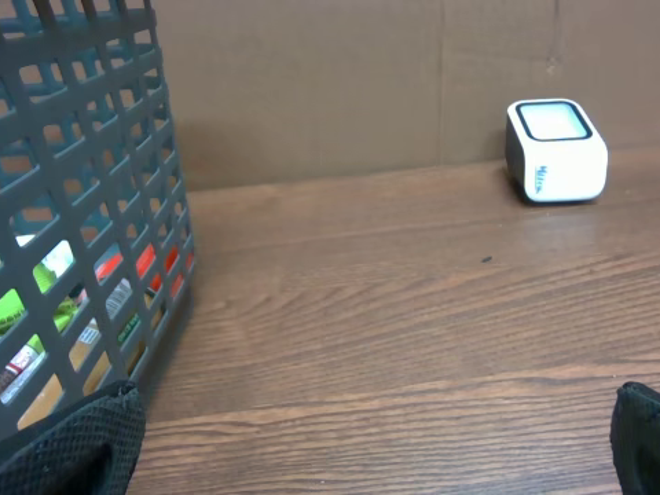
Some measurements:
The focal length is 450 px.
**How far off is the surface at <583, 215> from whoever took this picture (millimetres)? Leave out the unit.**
458

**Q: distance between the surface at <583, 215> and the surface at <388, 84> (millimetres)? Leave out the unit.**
287

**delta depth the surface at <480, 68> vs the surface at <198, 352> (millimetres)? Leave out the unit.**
206

